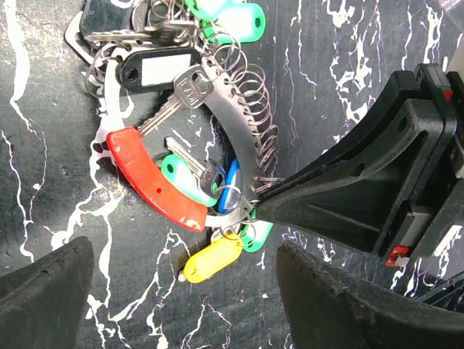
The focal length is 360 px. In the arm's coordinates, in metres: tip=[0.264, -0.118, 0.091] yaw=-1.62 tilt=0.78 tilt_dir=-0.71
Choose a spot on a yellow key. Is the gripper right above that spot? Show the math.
Yellow key: at (220, 254)
Spot straight below the gripper: (118, 199)
Error right in the picture ≈ 0.068 m
Error up in the picture ≈ -0.049 m
Picture right, in the arm's axes = (cos(yaw), sin(yaw)) = (cos(-1.62), sin(-1.62)) = (-0.049, -0.999)
Picture up, in the arm's axes = (-sin(yaw), cos(yaw)) = (0.999, -0.049)
Move = error right × picture right + error up × picture up = 0.068 × (-0.049, -0.999) + (-0.049) × (0.999, -0.049) = (-0.052, -0.066) m
New position = tip + move = (0.264, -0.118) + (-0.052, -0.066) = (0.212, -0.184) m
Length of the move = √((-0.052)² + (-0.066)²) = 0.084 m
Lined up (within 0.02 m)? 0.084 ≥ 0.02, so no
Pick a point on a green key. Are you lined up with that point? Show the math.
Green key: at (176, 173)
Spot straight below the gripper: (118, 199)
Error right in the picture ≈ 0.035 m
Error up in the picture ≈ 0.013 m
Picture right, in the arm's axes = (cos(yaw), sin(yaw)) = (cos(-1.62), sin(-1.62)) = (-0.049, -0.999)
Picture up, in the arm's axes = (-sin(yaw), cos(yaw)) = (0.999, -0.049)
Move = error right × picture right + error up × picture up = 0.035 × (-0.049, -0.999) + 0.013 × (0.999, -0.049) = (0.011, -0.036) m
New position = tip + move = (0.264, -0.118) + (0.011, -0.036) = (0.275, -0.154) m
Length of the move = √(0.011² + (-0.036)²) = 0.038 m
Lined up (within 0.02 m)? 0.038 ≥ 0.02, so no
